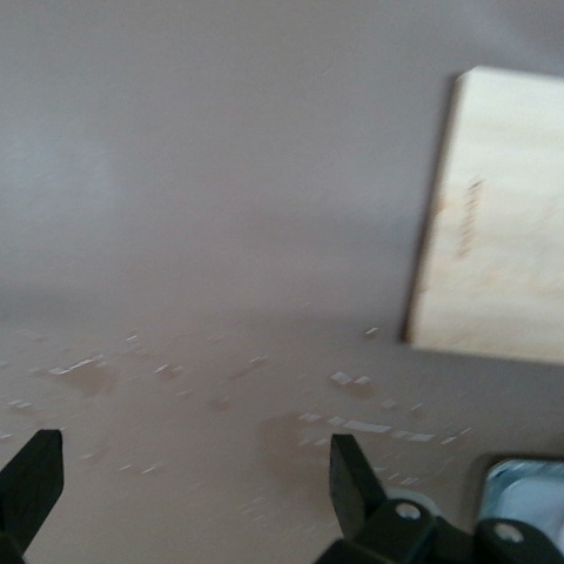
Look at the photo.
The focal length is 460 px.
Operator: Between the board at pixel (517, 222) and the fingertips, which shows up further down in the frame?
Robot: The fingertips.
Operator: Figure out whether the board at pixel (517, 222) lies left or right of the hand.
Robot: right
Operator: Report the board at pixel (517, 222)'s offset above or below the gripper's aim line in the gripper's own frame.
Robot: Up by 9.8 cm.
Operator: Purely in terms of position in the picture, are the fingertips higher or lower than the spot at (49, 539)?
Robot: Higher.
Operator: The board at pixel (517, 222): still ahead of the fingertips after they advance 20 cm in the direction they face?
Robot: Yes.
